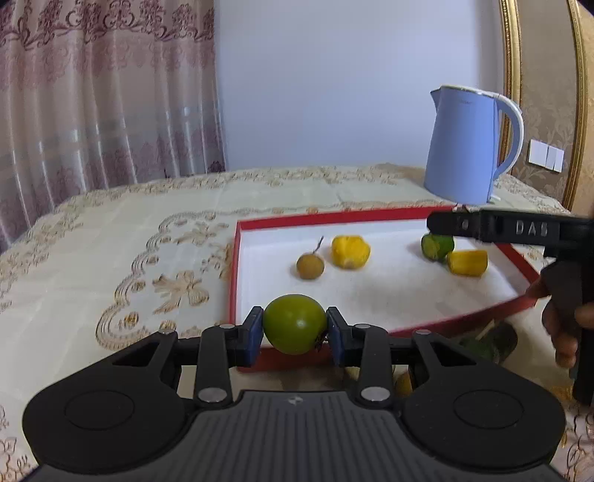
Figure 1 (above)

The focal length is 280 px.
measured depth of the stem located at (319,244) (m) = 0.33
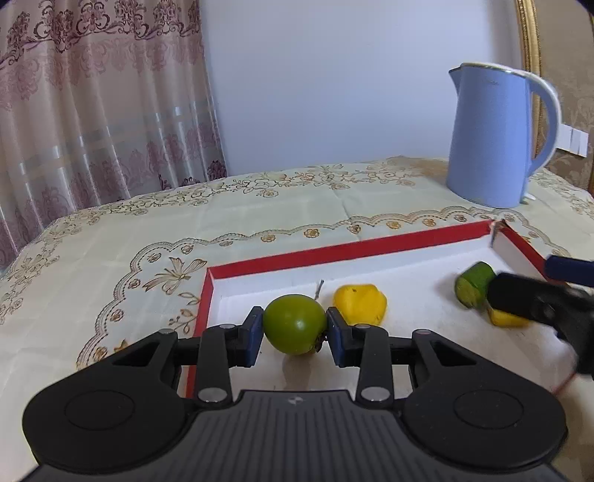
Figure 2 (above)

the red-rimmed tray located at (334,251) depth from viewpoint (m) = 0.25
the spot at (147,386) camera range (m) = 0.06
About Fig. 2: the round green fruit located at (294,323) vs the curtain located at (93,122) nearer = round green fruit
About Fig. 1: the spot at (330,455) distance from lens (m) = 0.04
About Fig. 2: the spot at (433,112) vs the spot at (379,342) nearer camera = spot at (379,342)
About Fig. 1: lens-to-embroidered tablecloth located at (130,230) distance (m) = 0.39
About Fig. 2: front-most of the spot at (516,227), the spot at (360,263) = spot at (360,263)
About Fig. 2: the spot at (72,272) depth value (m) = 0.32
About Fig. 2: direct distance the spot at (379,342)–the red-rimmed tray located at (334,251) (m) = 0.17
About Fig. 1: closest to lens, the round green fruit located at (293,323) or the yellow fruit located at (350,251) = round green fruit
